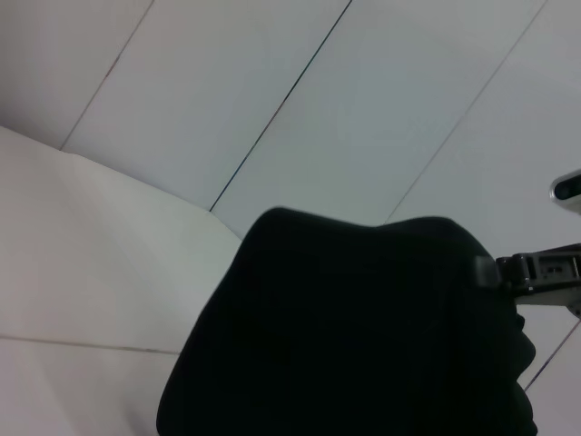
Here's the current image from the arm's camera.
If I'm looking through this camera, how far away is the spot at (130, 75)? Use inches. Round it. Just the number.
39
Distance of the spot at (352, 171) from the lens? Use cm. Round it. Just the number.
111
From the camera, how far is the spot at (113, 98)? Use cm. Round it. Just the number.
100
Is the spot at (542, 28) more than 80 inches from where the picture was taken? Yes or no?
No
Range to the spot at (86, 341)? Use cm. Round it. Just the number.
49
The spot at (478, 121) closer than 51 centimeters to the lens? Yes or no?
No
